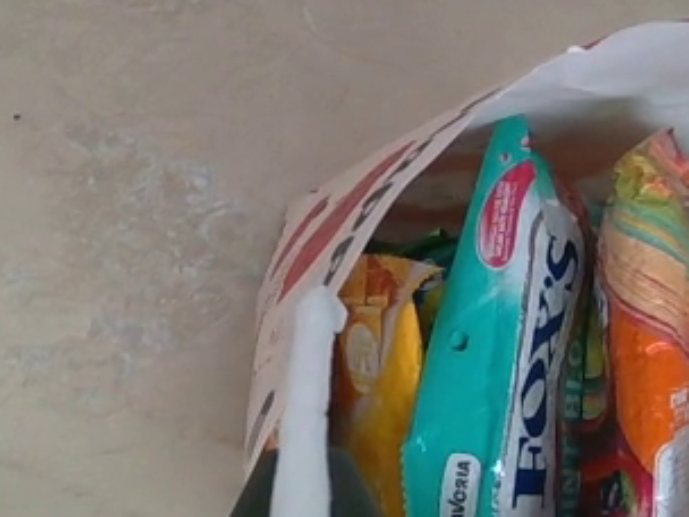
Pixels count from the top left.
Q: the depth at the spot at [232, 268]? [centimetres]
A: 41.0
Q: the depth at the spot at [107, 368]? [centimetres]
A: 39.3
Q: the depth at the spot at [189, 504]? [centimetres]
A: 39.1
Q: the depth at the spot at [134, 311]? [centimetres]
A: 39.9
